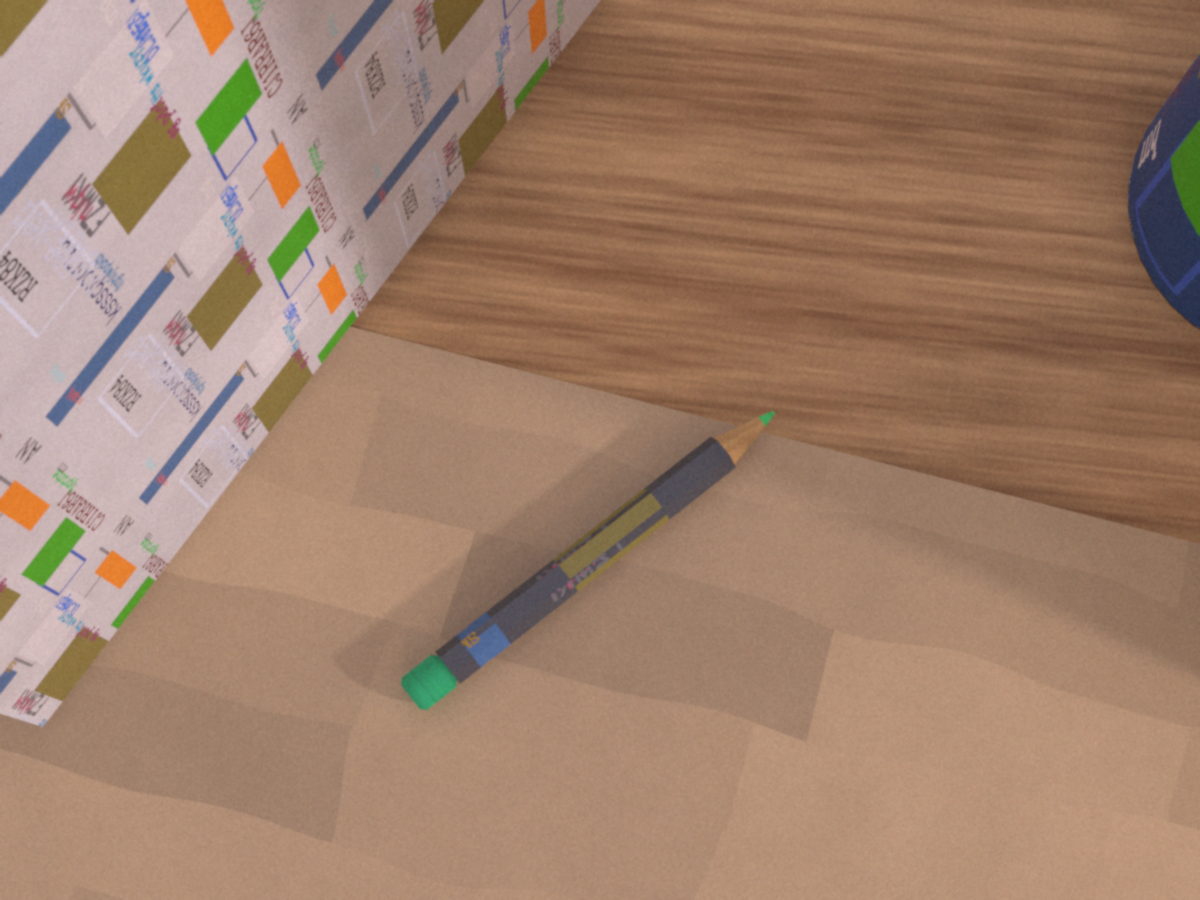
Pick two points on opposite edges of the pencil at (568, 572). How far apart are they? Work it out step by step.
Real span ≈ 9.3 cm
Endpoints: (410, 697), (772, 412)
Span in pixels = sqrt((772 - 410)^2 + (697 - 412)^2) = 461 px
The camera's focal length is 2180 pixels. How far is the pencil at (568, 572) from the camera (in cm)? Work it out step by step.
Distance = focal length * real span / span in pixels = 2180 * 9.3 / 461 = 44.0 cm
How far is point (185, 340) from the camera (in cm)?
36.8
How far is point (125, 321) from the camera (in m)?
0.34
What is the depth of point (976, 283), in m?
0.46
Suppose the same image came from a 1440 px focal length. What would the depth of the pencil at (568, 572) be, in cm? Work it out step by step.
Distance = focal length * real span / span in pixels = 1440 * 9.3 / 461 = 29.0 cm
